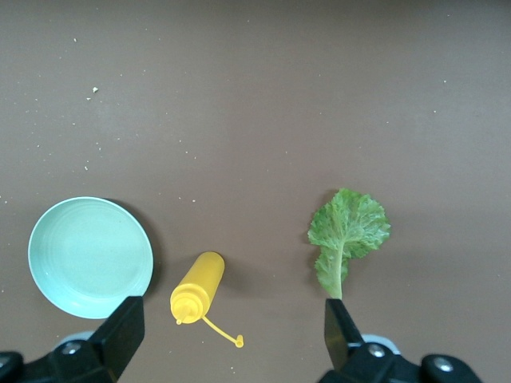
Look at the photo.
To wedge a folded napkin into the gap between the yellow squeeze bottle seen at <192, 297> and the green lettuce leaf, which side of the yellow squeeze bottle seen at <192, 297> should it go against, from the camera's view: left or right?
Right.

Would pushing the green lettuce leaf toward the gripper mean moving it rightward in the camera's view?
No.

